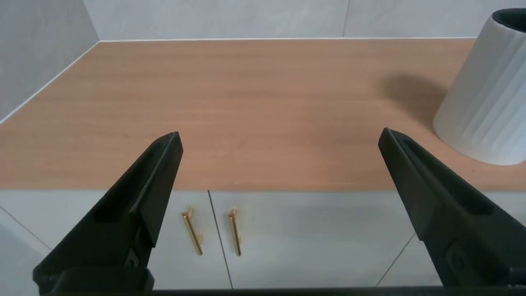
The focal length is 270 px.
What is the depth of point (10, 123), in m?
0.54
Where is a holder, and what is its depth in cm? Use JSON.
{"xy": [491, 90], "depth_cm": 39.3}
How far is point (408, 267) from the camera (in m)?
0.71
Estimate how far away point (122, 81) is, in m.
0.66
